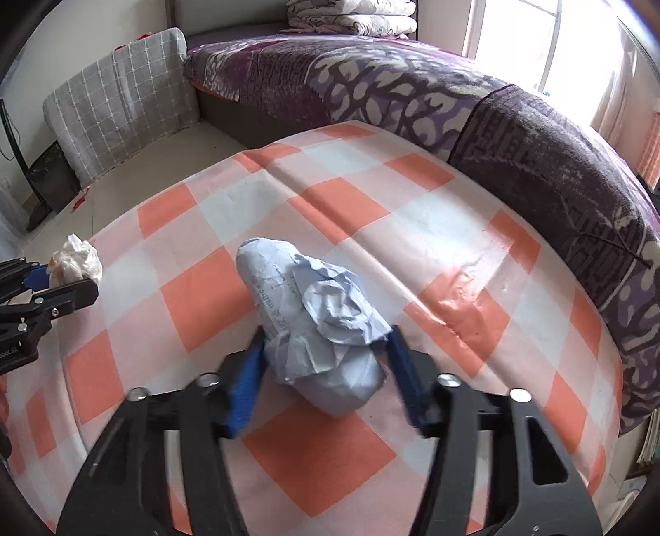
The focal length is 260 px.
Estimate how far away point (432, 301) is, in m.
0.137
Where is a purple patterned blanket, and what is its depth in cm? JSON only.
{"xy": [473, 114], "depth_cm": 21.6}
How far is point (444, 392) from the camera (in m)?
0.070
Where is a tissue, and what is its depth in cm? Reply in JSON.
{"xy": [319, 320], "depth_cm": 9.5}
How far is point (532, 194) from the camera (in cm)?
19.8
